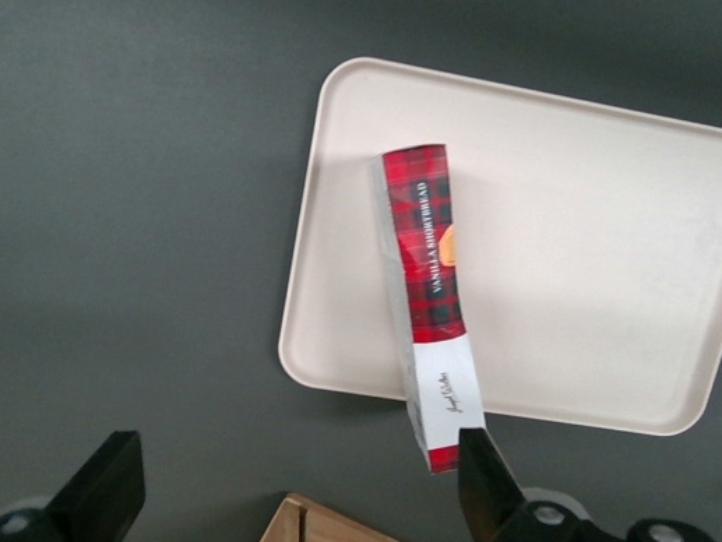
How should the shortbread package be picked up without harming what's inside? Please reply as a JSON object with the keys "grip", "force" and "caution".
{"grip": "hold it across its narrow sides near the middle", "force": "gentle", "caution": "avoid squeezing or bending it, as the biscuits could break"}
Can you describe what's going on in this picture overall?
A pale cream tray lies on a dark grey surface, with a slim red tartan and white box of vanilla shortbread resting across its edge. The black fingers of a gripper show at the bottom of the view, and part of a wooden object peeks in between them.
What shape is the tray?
It is a rectangle with rounded corners.
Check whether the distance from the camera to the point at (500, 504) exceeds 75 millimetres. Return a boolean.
True
